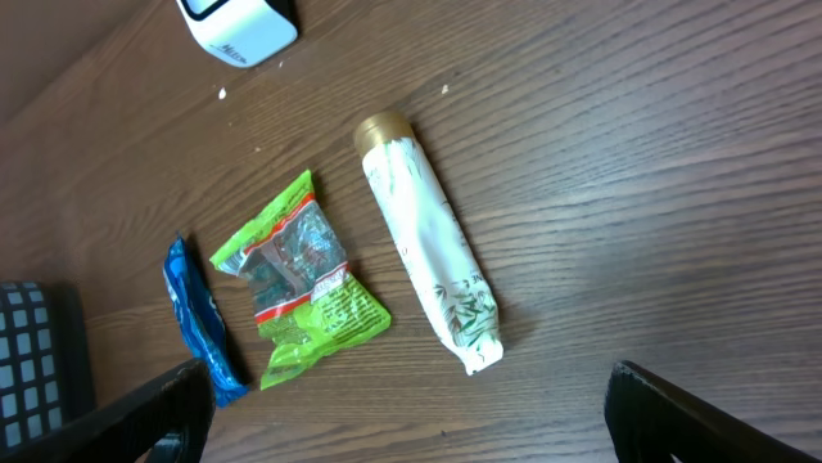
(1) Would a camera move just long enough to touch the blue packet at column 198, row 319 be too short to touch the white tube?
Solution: no
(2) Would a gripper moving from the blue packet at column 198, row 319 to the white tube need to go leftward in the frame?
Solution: no
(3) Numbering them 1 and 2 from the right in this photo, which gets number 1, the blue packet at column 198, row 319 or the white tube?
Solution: the white tube
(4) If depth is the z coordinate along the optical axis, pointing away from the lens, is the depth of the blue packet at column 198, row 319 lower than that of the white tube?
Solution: no
